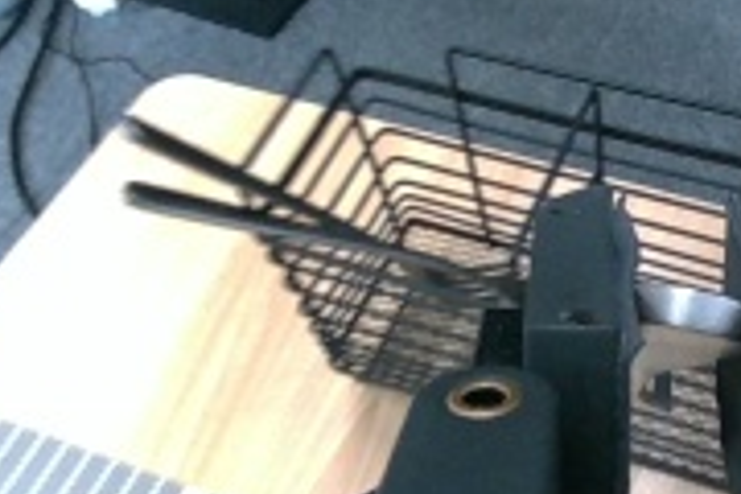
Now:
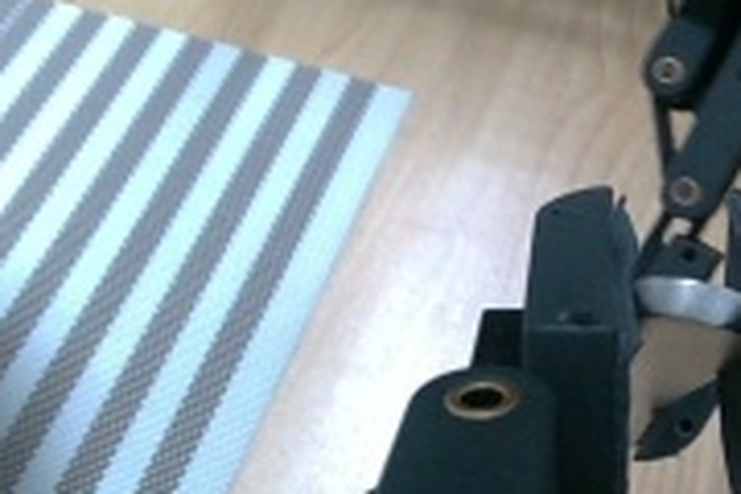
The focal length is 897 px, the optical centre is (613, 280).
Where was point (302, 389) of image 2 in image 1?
out of view
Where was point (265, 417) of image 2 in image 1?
out of view
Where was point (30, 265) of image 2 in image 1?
out of view
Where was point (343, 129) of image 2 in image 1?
out of view
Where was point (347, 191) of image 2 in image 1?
out of view
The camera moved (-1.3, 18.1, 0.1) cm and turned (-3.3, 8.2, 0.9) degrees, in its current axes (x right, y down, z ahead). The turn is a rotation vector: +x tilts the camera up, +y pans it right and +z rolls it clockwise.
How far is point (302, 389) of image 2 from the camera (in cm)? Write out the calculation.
In image 1: out of view, so can't triangulate
Depth: about 28.6 cm
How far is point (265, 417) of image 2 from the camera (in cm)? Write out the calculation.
In image 1: out of view, so can't triangulate
Depth: about 28.1 cm
